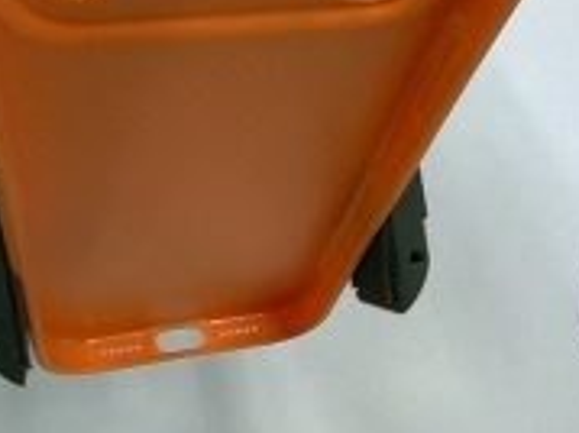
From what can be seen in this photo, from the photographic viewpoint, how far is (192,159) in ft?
0.360

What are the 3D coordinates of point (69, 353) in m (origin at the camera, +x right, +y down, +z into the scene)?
(-0.055, 0.034, 0.171)

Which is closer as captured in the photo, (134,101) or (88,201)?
(134,101)

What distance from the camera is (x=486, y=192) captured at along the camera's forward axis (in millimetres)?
311

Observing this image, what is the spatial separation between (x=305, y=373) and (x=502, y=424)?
6.8cm

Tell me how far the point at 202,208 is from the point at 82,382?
0.444 feet

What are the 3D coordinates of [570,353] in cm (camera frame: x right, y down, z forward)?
(10.0, 4.9, 27.4)

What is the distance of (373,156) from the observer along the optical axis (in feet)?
0.416

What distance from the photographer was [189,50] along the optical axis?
0.088 metres

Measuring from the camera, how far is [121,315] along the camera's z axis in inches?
6.66

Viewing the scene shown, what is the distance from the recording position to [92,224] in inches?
4.80

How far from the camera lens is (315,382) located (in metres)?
0.252

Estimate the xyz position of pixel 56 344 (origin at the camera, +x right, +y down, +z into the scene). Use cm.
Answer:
(-5.7, 3.1, 16.9)

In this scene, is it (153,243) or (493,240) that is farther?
(493,240)

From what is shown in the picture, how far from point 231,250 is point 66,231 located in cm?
4.1

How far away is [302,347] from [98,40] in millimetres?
191

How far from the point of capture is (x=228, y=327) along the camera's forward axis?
7.26 inches

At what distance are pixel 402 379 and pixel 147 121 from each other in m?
0.185

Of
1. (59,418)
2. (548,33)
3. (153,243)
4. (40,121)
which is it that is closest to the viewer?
(40,121)

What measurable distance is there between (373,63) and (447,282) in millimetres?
195

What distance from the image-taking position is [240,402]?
9.60 inches

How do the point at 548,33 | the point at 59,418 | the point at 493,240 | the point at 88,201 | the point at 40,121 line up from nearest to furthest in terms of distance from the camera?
the point at 40,121 → the point at 88,201 → the point at 59,418 → the point at 493,240 → the point at 548,33

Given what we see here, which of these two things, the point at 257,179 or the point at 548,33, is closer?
the point at 257,179
